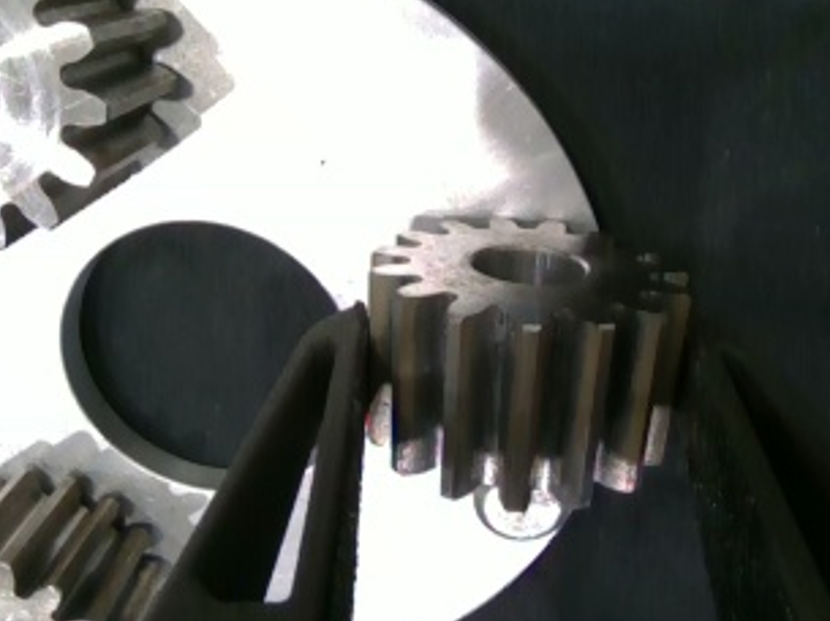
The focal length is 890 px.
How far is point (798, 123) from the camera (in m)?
0.135
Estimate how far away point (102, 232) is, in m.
0.138
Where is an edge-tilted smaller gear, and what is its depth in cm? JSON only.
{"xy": [529, 322], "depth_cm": 10.5}
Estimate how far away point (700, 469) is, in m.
0.110
